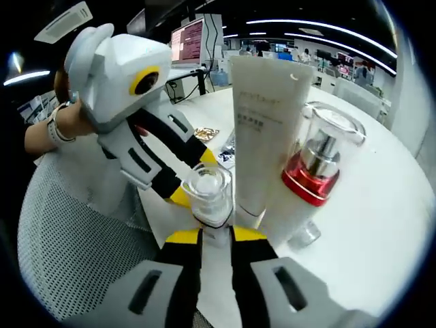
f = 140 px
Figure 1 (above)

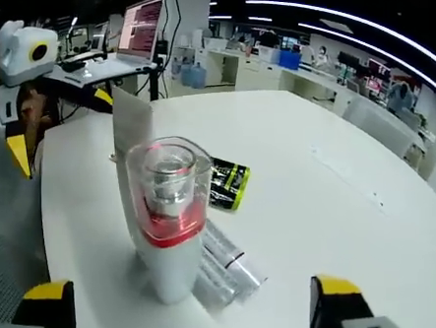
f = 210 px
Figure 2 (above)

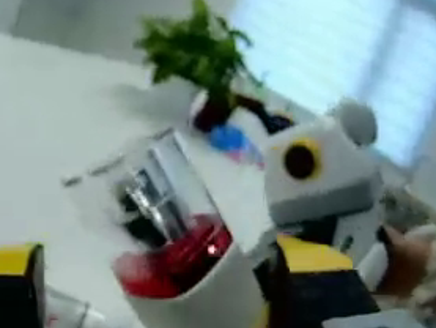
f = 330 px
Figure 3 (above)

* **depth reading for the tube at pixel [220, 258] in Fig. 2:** 8 inches.
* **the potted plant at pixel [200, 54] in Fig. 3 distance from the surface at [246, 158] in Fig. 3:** 13 inches.
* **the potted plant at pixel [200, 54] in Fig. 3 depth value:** 36 inches.
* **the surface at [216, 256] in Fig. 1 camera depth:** 6 inches.
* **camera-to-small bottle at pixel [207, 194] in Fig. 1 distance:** 3 inches.
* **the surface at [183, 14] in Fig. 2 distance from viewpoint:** 144 inches.
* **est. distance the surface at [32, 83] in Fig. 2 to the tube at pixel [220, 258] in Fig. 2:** 13 inches.
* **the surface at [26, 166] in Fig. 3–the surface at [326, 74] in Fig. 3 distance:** 81 inches.
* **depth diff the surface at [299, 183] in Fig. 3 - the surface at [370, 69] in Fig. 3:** -70 inches.
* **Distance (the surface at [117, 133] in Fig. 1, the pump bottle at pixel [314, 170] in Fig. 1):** 6 inches.
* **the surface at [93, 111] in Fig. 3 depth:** 28 inches.
